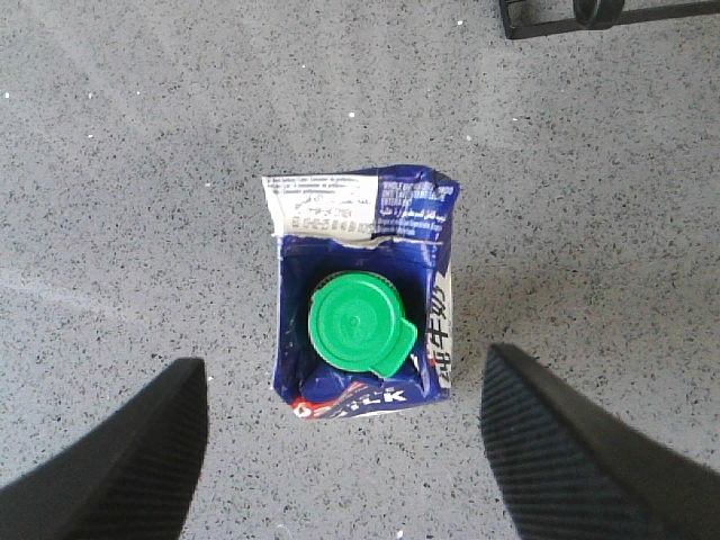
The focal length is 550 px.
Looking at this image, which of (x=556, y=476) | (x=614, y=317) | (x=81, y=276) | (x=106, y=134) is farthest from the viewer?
(x=106, y=134)

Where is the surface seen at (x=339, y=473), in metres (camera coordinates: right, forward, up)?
(-0.013, 0.345, -0.142)

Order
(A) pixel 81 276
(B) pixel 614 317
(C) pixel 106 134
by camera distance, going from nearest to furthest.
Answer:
(B) pixel 614 317, (A) pixel 81 276, (C) pixel 106 134

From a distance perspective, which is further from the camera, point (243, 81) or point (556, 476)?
point (243, 81)

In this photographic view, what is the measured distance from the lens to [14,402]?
1.227 feet

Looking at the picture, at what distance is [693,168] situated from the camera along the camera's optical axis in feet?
1.246

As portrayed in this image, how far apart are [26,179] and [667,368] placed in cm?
46.6

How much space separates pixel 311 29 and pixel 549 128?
0.197 m

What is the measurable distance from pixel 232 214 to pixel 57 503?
0.341m

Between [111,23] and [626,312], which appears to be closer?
[626,312]

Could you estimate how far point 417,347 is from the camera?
179mm

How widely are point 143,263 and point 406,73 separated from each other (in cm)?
23.8

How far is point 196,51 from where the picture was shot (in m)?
0.437

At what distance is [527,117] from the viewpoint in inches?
15.74

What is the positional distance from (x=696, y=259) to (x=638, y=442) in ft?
1.115

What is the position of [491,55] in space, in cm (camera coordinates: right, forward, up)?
(9.8, 41.5, 14.2)

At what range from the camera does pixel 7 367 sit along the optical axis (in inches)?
15.00

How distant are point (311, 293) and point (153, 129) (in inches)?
11.59

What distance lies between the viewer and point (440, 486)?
33.9 cm

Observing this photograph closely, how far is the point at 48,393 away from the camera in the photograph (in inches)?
14.73

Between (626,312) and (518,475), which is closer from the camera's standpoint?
(518,475)

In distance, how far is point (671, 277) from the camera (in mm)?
362

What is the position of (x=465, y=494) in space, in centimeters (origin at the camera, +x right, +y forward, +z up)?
(6.3, 33.7, -15.1)
